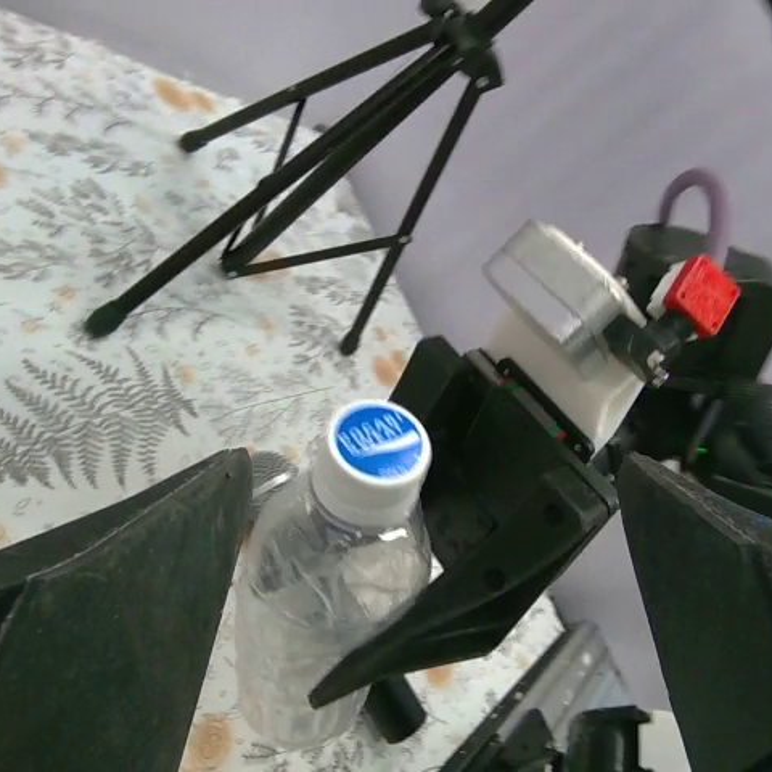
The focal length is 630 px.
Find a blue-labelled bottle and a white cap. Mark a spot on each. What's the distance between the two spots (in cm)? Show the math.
Blue-labelled bottle: pixel (336, 558), depth ≈ 18.6 cm
White cap: pixel (373, 459), depth ≈ 16.5 cm
Offset in the image plane ≈ 3.4 cm
Depth offset = 18.6 − 16.5 = 2.1 cm
Straight-line distance = √(offset in the image plane² + depth offset²) = √(3.4² + 2.1²) = 4.0 cm
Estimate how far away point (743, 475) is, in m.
0.265
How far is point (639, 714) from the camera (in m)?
0.467
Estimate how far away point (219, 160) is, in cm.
64.6
